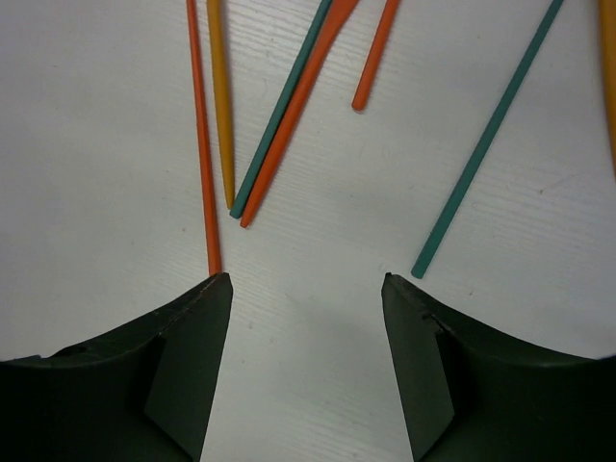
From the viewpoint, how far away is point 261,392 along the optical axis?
256 mm

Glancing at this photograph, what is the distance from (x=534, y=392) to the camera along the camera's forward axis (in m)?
0.05

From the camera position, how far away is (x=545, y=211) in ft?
0.69

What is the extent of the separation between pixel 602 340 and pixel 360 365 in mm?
139

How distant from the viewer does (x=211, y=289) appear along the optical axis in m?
0.12

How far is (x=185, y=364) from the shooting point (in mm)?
97

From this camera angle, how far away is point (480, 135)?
0.21m

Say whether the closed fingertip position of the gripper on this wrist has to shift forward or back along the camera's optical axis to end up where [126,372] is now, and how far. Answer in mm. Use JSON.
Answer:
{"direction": "back", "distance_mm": 83}

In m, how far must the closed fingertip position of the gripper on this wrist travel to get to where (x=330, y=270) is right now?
0.09

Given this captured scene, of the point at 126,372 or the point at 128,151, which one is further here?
the point at 128,151

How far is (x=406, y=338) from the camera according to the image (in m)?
0.11

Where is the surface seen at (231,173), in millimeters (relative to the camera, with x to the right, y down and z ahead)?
(-45, -34, 234)

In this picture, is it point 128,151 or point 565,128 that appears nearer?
point 565,128

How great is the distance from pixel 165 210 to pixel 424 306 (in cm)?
19.3

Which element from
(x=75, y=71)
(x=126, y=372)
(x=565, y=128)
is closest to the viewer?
(x=126, y=372)

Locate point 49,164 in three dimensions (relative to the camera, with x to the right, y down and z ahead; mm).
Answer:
(-175, -45, 258)

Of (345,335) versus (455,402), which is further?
(345,335)

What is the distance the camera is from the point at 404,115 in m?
0.21

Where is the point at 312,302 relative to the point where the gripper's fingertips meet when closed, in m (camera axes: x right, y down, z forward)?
(0.005, 0.026, 0.091)

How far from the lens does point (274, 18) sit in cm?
21.9

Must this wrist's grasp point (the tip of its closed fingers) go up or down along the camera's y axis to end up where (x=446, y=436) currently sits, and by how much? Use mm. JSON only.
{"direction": "down", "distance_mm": 24}

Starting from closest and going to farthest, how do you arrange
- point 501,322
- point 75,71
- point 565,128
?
point 565,128 → point 501,322 → point 75,71

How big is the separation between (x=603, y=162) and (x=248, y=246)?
8.09 inches

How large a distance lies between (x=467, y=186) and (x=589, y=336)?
0.366ft

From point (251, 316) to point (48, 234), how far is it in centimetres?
15.8

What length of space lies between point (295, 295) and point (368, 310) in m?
0.05

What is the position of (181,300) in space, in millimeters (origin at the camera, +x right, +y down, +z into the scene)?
(-36, 21, 111)
